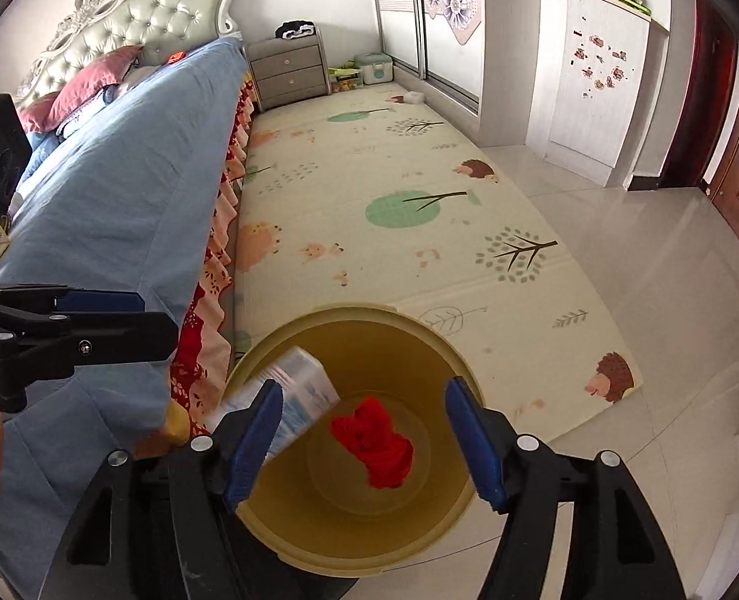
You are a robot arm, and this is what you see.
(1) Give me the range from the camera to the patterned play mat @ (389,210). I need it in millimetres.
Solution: Roughly 827 mm.
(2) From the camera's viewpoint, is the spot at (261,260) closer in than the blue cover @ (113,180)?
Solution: No.
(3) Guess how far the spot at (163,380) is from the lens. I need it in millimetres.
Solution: Roughly 305 mm.
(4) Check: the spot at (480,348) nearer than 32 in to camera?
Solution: Yes.
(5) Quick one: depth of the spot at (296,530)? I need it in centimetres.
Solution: Roughly 26.0 cm.
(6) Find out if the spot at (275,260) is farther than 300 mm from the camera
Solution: Yes.
